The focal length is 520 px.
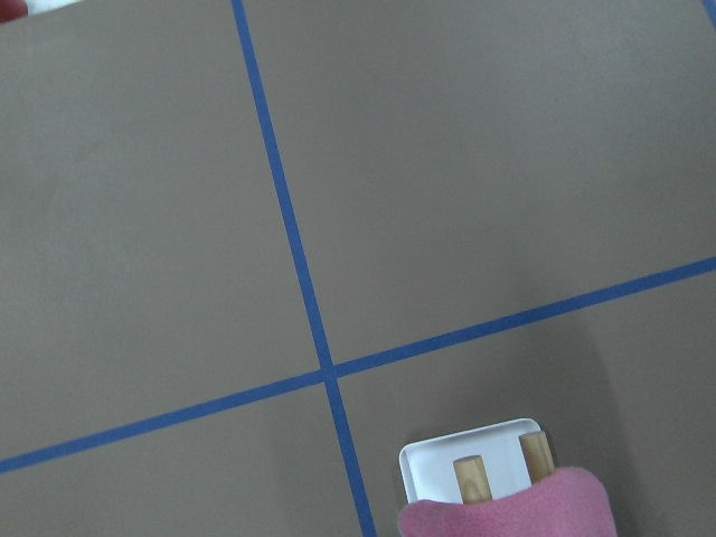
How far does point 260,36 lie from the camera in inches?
18.91

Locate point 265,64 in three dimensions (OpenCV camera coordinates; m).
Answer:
(-0.084, -0.189, 0.474)

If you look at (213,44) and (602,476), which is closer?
(602,476)

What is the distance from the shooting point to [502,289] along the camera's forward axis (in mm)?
413

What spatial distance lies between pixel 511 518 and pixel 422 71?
14.33 inches

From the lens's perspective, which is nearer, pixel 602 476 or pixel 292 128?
pixel 602 476

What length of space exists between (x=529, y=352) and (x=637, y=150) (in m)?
0.19

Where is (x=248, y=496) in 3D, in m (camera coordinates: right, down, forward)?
(-0.083, 0.170, 0.394)

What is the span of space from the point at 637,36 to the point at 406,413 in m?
0.38

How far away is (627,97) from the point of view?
440mm

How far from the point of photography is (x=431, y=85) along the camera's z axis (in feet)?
1.50

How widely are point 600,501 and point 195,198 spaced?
0.37 m

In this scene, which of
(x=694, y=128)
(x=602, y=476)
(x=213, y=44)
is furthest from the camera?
(x=213, y=44)

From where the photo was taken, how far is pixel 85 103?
48.0cm

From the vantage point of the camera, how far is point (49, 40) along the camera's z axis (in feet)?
1.63

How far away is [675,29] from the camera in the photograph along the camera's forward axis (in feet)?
1.48

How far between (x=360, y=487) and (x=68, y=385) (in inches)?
9.83

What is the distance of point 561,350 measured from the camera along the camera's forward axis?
0.40 metres

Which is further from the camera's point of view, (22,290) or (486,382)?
(22,290)

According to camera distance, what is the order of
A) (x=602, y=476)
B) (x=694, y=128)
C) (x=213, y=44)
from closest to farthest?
1. (x=602, y=476)
2. (x=694, y=128)
3. (x=213, y=44)

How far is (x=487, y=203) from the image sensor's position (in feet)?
1.41

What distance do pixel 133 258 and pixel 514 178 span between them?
327 mm

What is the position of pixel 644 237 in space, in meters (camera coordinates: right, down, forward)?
(0.228, -0.027, 0.413)
